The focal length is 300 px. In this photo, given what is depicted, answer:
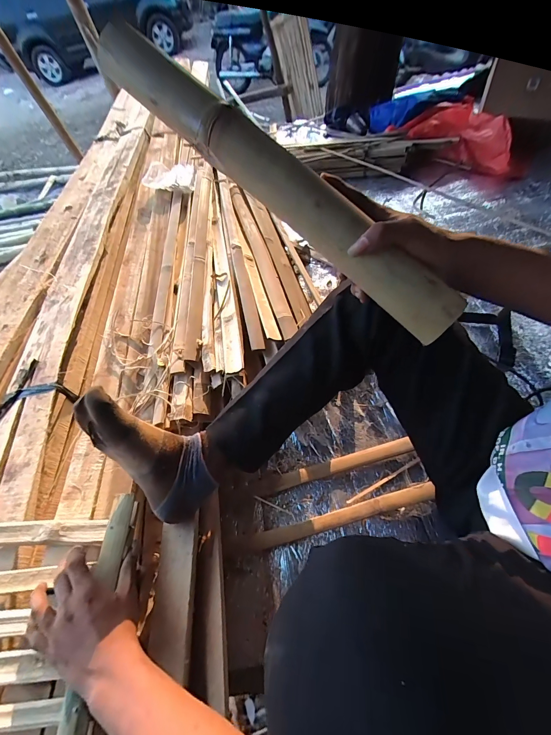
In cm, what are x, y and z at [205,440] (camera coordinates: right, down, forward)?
(-10.2, 10.6, 44.0)

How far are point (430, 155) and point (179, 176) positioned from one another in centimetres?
83.1

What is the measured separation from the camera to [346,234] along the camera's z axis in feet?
0.989

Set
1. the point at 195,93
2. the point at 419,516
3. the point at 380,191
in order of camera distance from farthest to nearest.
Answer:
1. the point at 380,191
2. the point at 419,516
3. the point at 195,93

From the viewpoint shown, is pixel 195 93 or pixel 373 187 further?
pixel 373 187

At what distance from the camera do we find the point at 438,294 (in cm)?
29.7

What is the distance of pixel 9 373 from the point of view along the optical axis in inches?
23.92

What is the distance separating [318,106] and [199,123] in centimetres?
200.3

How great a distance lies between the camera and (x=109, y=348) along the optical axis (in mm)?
591

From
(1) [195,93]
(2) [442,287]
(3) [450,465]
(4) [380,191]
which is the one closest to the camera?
(2) [442,287]

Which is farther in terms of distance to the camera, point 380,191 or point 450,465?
point 380,191

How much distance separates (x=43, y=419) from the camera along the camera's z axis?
52.0 cm

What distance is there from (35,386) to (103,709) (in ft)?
1.577

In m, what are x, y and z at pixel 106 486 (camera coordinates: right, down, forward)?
(-0.262, 0.183, 0.465)

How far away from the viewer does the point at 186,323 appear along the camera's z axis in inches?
23.84

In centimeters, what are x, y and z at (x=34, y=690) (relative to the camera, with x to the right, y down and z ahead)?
(-26.7, 35.8, 33.4)

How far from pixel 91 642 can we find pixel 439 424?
19.78 inches

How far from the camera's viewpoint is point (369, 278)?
0.306 meters

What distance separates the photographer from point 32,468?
47.3cm

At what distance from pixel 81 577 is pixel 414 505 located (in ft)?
1.653

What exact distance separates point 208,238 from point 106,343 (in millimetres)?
364

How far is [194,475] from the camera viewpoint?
427 mm

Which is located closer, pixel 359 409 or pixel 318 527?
pixel 318 527
